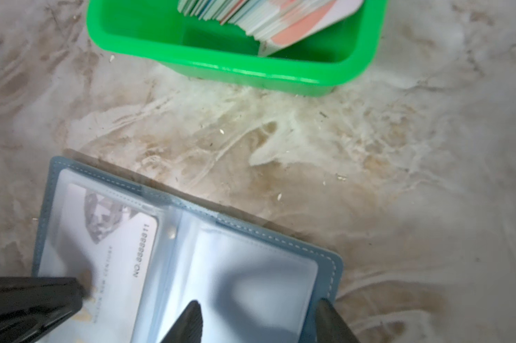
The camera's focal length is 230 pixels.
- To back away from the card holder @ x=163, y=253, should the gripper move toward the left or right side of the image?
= right
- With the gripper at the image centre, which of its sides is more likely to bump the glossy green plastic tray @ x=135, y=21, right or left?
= left
